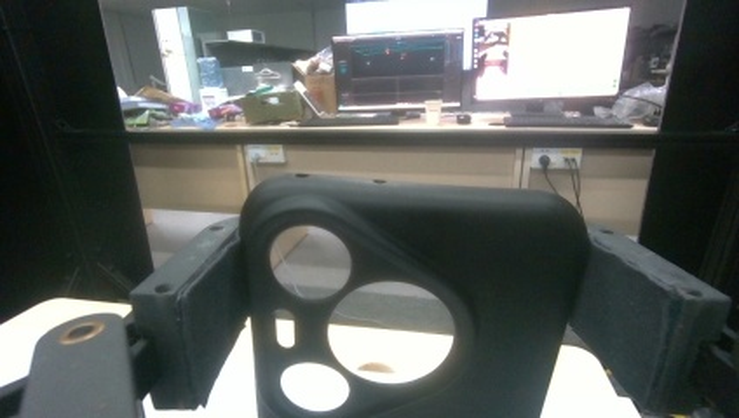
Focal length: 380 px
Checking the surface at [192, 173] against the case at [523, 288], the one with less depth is the case at [523, 288].
